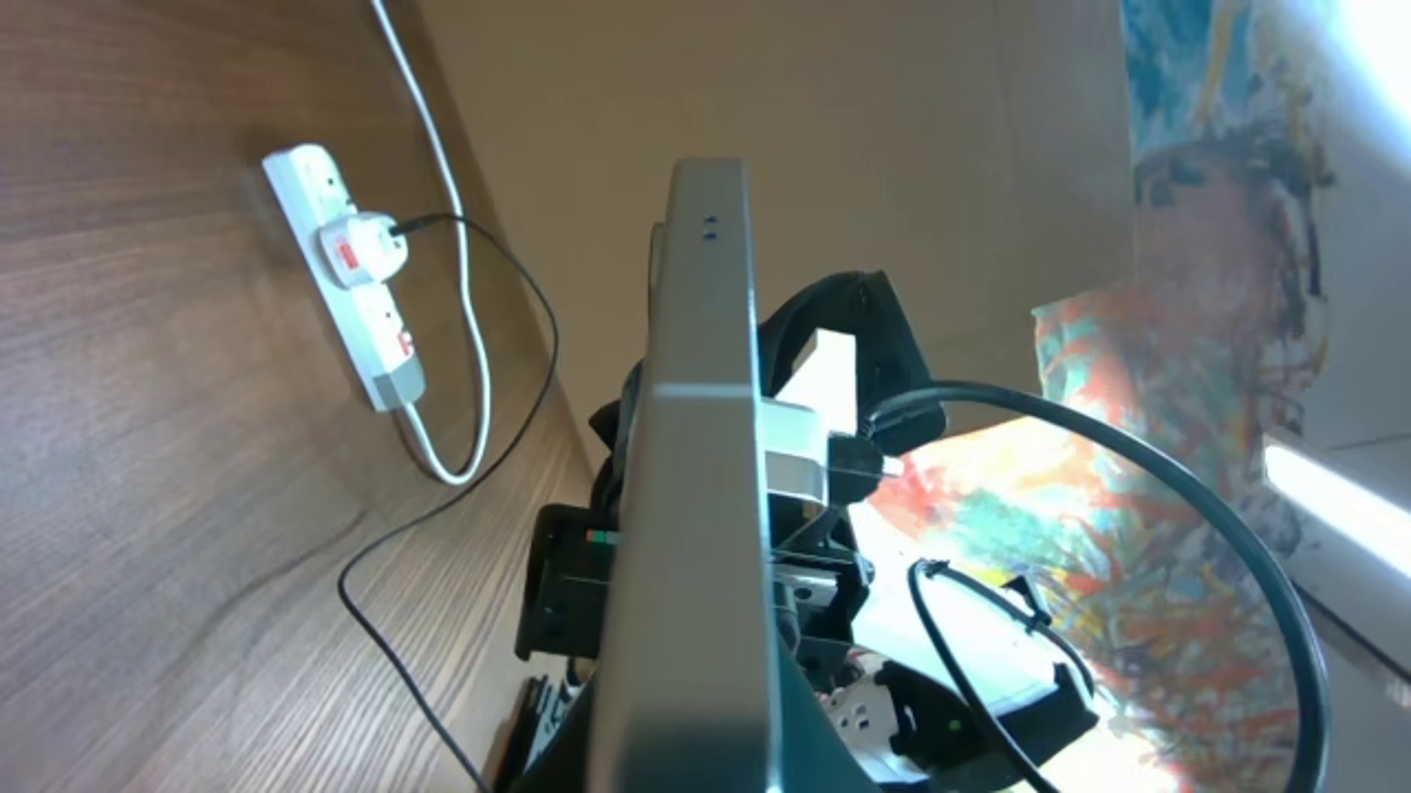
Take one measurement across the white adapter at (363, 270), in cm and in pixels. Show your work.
Real size: about 20.0 cm
Edge pixels: (306, 145), (420, 393)
Size in pixels = sqrt((420 - 306)^2 + (393 - 145)^2) = 273 px
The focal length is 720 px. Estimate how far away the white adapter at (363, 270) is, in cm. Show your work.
Distance from the camera = focal length * real size / size in pixels = 720 * 20.0 / 273 = 52.7 cm
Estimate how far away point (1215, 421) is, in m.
2.76
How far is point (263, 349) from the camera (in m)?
0.45
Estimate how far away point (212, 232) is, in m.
0.44
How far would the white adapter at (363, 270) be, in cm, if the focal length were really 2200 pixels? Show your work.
Distance from the camera = focal length * real size / size in pixels = 2200 * 20.0 / 273 = 161.2 cm
